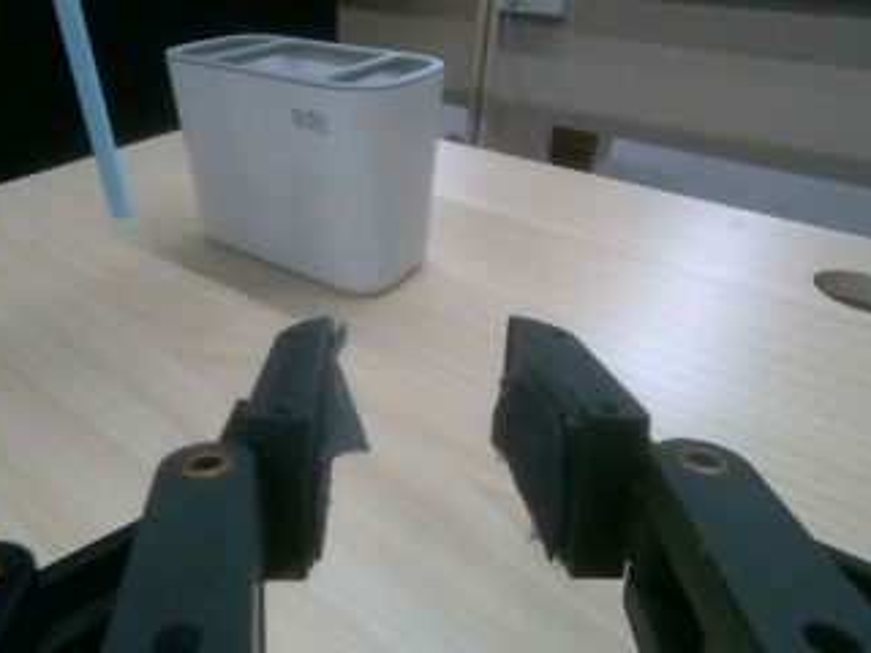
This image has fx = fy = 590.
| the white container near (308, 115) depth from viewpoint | 27 centimetres. |
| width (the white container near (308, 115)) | 14 centimetres. |
